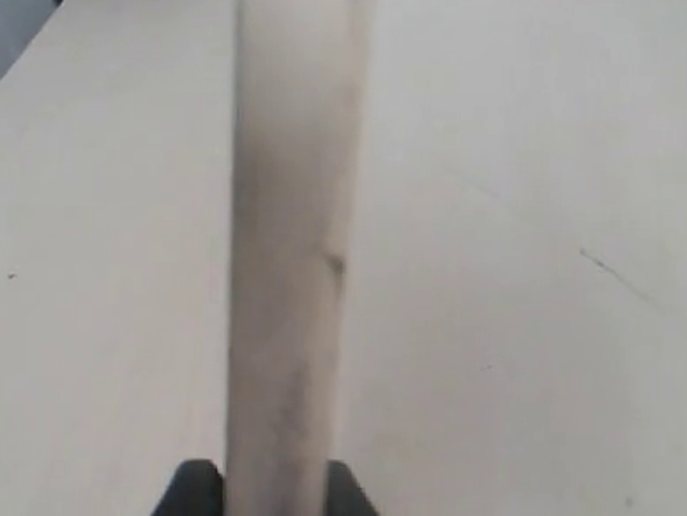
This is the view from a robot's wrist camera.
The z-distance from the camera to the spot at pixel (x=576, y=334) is 32.8 cm.
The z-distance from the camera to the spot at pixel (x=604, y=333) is 32.8 cm.
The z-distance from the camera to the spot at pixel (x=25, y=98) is 55.6 cm.
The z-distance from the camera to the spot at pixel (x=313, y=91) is 6.8 cm.
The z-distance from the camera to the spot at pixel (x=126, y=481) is 29.5 cm.
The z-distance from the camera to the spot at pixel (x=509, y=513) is 27.1 cm.
